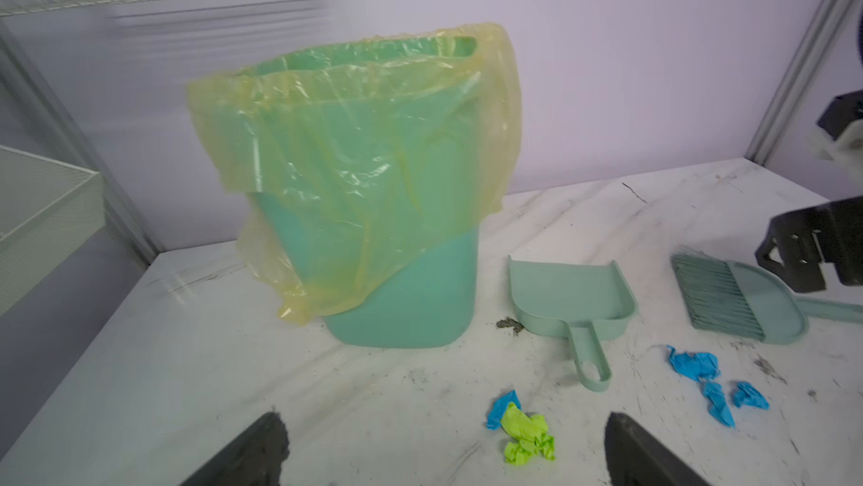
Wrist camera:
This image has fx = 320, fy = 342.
- From the viewpoint of someone looking back toward the camera, is the dustpan on their right or left?
- left
- Suppose the dustpan is slid to the left in the camera's view while the gripper stays still. Relative to the gripper, is the dustpan moving away from it or toward it?
- toward it
- If a waterline drawn on the image rose steadily from its bottom edge, which of the blue-and-lime wad or the dustpan would it reach last?
- the dustpan
- If the gripper sweeps from the far right of the camera view to the far left, does it pass the blue-and-lime wad after or before passing its current position?
- before
